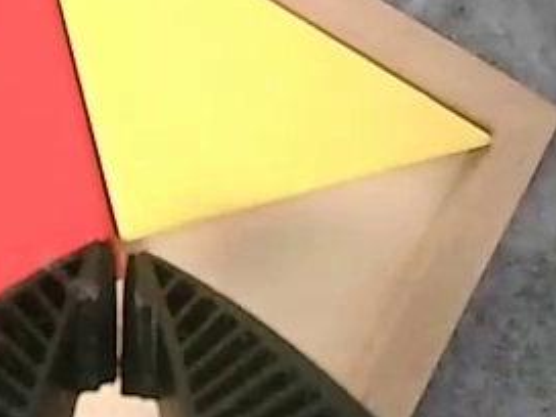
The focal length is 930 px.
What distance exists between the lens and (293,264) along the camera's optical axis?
0.553 feet

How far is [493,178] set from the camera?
0.171 meters

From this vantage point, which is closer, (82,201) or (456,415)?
(82,201)

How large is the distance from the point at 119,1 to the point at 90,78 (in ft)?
0.047

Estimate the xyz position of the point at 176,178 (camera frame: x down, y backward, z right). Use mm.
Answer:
(-5, -156, -17)

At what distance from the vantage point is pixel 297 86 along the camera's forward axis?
161 mm

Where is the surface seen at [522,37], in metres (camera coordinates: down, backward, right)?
(-0.032, -0.180, 0.046)

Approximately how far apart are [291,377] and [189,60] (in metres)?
0.071

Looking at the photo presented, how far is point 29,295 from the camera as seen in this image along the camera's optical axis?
0.366ft

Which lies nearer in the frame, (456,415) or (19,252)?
(19,252)

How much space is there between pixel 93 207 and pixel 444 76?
0.066 metres

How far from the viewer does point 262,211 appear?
0.167m

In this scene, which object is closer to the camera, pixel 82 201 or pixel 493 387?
pixel 82 201

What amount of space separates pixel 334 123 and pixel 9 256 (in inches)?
2.35

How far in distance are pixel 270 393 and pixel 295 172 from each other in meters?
0.066

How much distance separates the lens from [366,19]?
16.5cm

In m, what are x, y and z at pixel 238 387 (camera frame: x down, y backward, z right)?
(0.019, -0.102, -0.004)

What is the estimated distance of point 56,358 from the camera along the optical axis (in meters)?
0.104

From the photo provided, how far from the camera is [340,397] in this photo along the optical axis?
0.100 meters

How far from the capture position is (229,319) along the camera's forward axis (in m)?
0.112
